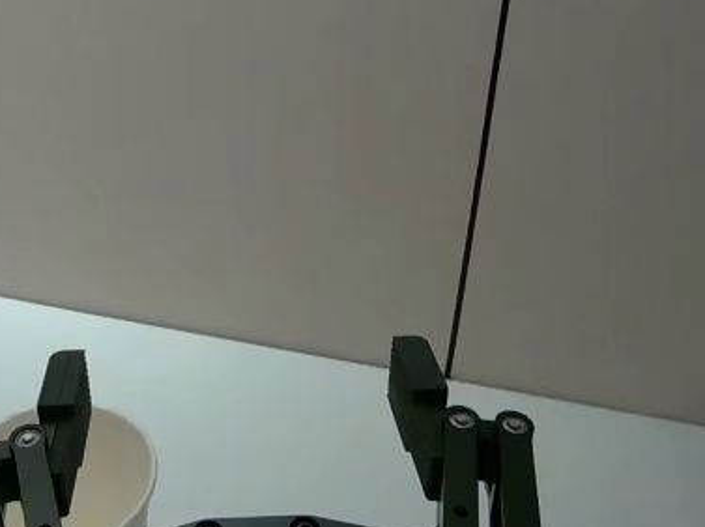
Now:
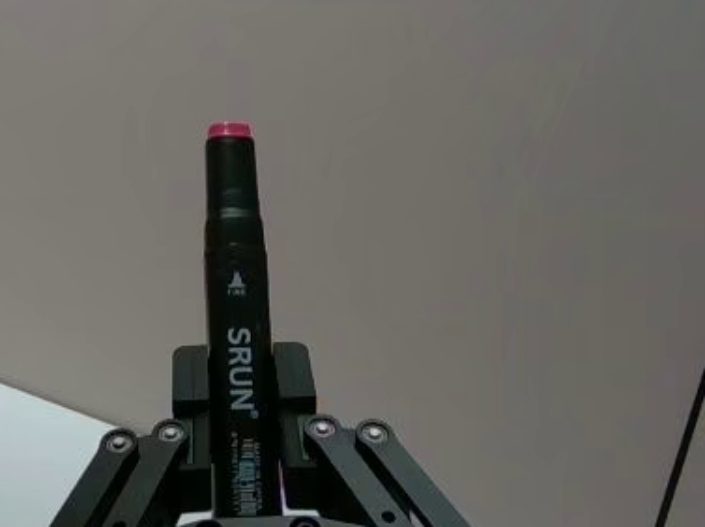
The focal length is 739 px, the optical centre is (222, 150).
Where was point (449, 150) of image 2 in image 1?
[260, 46]
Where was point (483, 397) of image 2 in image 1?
[316, 237]
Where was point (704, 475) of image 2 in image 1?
[478, 270]
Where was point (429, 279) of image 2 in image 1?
[261, 152]
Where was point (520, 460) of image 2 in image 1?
[350, 281]
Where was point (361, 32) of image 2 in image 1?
out of view
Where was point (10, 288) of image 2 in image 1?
out of view
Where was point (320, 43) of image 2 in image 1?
out of view
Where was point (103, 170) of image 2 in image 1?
out of view
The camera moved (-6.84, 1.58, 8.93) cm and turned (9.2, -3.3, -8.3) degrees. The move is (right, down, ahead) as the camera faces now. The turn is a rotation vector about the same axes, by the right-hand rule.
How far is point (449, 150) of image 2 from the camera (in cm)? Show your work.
Match in image 1: (260, 46)
Lens distortion: small
With the camera's turn undone = (260, 46) rotated by (-9.2, 3.3, 8.3) degrees = (308, 174)
Parallax in x = 308 - 449 = -141 px
Pixels from centre = 308 - 222 = 86 px
Depth = (focal length * move right - pixels from centre * move ahead) / parallax = (739 * (-6.84) - 86 * 8.93) / (-141) = (-5054.76 - 767.98) / (-141) = -5822.74 / (-141) = 41.3 cm
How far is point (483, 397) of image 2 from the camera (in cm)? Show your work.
Match in image 1: (316, 237)
Lens distortion: small
With the camera's turn undone = (316, 237) rotated by (-9.2, 3.3, 8.3) degrees = (341, 378)
Parallax in x = 341 - 483 = -142 px
Pixels from centre = 341 - 222 = 119 px
Depth = (focal length * move right - pixels from centre * move ahead) / parallax = (739 * (-6.84) - 119 * 8.93) / (-142) = (-5054.76 - 1062.67) / (-142) = -6117.43 / (-142) = 43.1 cm
